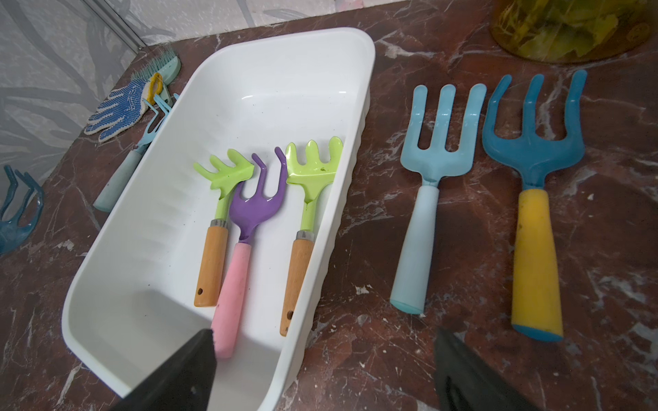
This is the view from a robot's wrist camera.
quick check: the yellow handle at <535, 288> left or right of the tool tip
right
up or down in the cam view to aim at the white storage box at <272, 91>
up
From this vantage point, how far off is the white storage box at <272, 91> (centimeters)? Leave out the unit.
34.2
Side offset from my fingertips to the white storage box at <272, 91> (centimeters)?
left by 7.5
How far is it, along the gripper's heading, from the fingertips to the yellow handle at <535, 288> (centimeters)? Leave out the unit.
5.7
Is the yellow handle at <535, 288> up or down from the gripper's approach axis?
down
